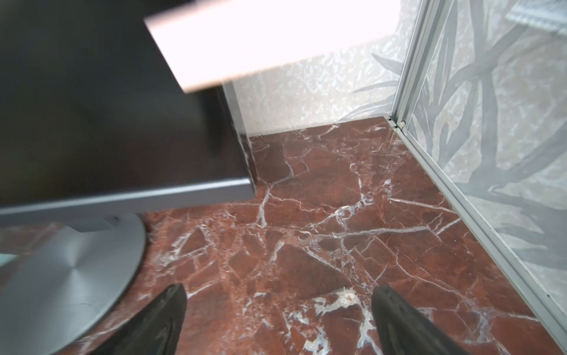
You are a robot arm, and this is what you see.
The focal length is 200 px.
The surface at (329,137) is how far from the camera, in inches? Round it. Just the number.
17
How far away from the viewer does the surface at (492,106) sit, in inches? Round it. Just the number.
11
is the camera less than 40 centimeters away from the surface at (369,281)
yes
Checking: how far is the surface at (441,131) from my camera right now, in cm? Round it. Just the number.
38
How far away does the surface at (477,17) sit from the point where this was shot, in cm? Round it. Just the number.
29
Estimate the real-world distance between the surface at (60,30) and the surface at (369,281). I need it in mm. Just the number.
297
